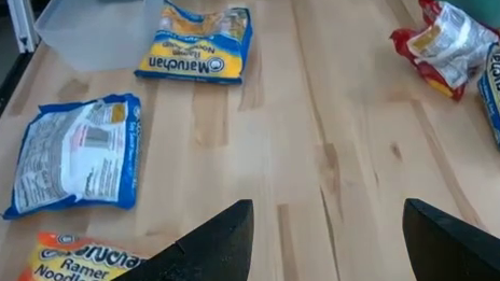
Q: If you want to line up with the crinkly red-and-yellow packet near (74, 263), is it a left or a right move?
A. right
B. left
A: B.
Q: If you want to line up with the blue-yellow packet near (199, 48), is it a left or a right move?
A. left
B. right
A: A.
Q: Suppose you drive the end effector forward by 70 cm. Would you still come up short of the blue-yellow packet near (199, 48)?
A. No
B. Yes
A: A.
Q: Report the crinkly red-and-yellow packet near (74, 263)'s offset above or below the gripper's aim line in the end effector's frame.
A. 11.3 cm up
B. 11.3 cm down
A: B.
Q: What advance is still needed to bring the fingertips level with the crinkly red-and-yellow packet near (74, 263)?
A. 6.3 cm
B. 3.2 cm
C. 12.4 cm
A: C.
